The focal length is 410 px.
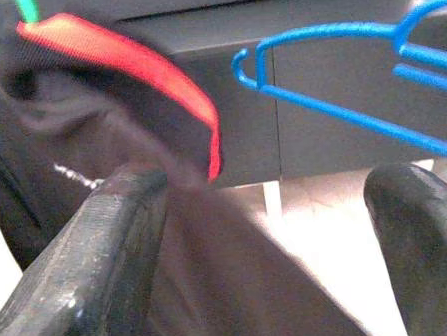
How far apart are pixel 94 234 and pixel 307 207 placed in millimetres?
988

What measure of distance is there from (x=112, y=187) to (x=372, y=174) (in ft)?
0.199

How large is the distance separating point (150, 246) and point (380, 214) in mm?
52

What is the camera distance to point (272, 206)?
1.042 meters

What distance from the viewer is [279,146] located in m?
0.736

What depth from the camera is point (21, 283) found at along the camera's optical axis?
67 millimetres

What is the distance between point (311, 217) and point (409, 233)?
94.8 centimetres

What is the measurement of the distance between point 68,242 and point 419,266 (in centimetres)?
6.2

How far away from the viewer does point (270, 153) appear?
751 mm

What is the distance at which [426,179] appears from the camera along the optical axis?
81 mm

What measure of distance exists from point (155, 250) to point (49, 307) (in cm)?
2.8

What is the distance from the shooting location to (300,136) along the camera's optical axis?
71.8cm

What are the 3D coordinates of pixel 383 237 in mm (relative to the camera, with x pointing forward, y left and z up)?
(92, -37, -16)

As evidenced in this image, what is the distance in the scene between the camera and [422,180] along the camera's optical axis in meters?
0.081

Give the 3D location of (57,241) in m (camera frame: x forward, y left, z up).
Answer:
(0.069, 0.028, -0.012)

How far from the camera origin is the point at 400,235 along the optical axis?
0.082 metres

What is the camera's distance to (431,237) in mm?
70

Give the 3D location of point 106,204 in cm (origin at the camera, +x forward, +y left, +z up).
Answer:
(7.1, 2.0, -0.6)
